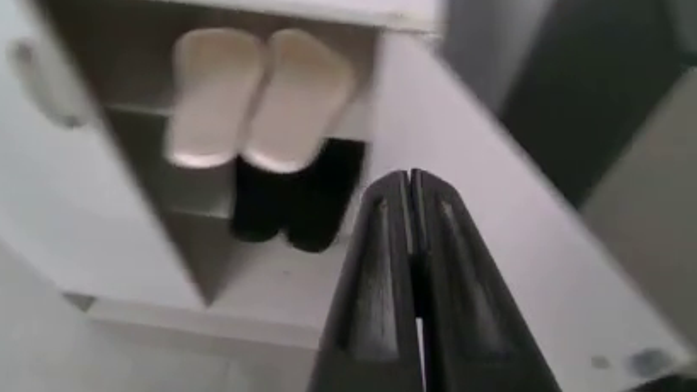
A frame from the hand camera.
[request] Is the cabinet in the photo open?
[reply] Yes, it is open.
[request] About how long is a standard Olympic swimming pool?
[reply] 50 metres
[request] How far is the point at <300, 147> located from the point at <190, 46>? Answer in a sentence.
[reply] In the real scene, the point at <300, 147> and the point at <190, 46> are separated by 0.17 m, point to point.
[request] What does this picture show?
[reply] A black gripper points toward an open white cabinet holding a pale pair of slippers above a black pair.
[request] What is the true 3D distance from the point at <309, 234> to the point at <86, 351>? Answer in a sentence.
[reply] The point at <309, 234> and the point at <86, 351> are 0.63 m apart.
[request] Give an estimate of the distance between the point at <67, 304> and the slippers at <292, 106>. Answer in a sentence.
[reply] The vector from the point at <67, 304> to the slippers at <292, 106> has a length of 0.83 m.
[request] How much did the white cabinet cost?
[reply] The photo can't tell us what the cabinet cost.
